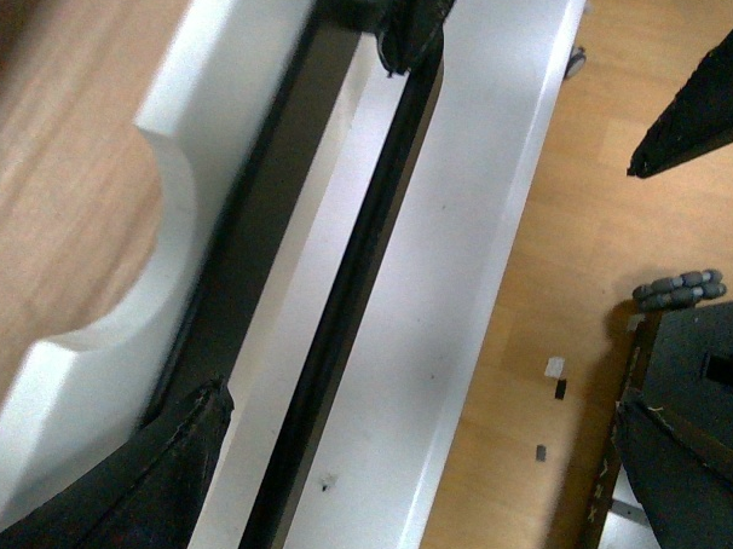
Question: Give the depth of the surface at 521,438 relative to the camera. Report lengths in centimetres.
Answer: 90.5 cm

Question: Could you check if the drawer at 234,69 is closer to the camera than 17 cm?
Answer: Yep

Question: Using depth, how far is the floor at 589,348 from the drawer at 234,69 in centimetres?
Answer: 96.2 cm

Question: Is the floor at 589,348 at less than 200 cm from the camera?
Answer: Yep

Question: Of the surface at 315,28 and the surface at 177,45, which sits deeper in the scene?
Answer: The surface at 315,28

Question: Give me the depth of the surface at 461,301. Report lengths in centimetres.
Answer: 26.9 cm

Question: Tell me whether the surface at 477,506 is closer to the camera than the surface at 667,128.
Answer: Nope

Question: Distance of the surface at 87,39 from the lens in centimetres?
Answer: 18.2 cm

